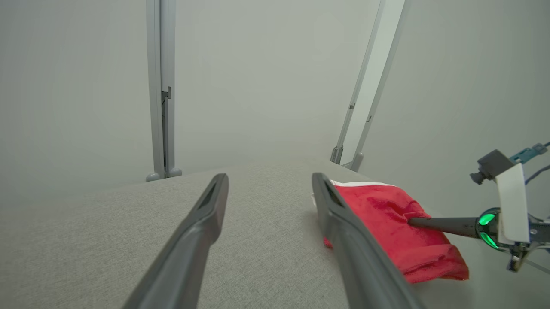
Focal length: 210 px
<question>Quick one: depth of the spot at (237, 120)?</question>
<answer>Its depth is about 77.7 cm.</answer>
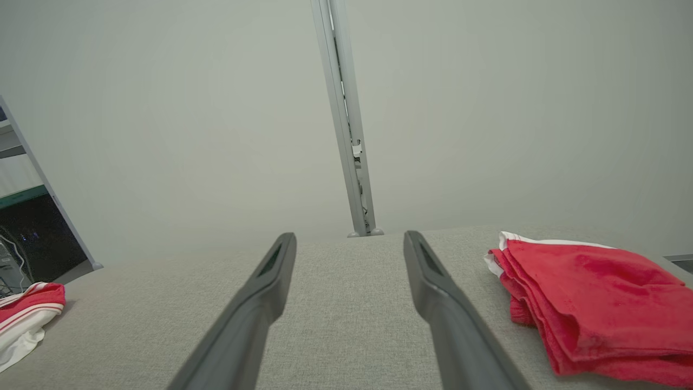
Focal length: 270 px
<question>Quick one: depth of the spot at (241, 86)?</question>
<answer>Its depth is about 65.4 cm.</answer>
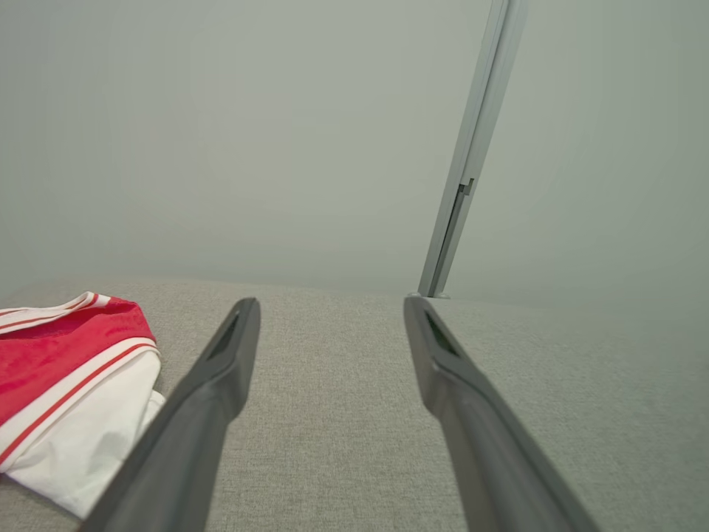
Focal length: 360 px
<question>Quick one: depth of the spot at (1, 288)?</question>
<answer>Its depth is about 66.1 cm.</answer>
